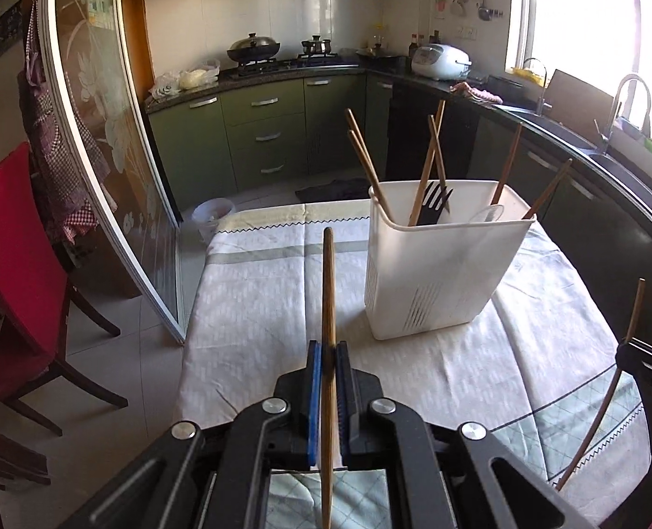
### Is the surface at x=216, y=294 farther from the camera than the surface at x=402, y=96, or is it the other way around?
That would be the surface at x=402, y=96.

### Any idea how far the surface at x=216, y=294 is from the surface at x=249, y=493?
Around 33.5 centimetres, point to point.

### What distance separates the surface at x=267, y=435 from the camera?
Approximately 6.6 centimetres.

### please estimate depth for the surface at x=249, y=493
It's 4.3 centimetres away.

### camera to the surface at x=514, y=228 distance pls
19.6 centimetres from the camera.

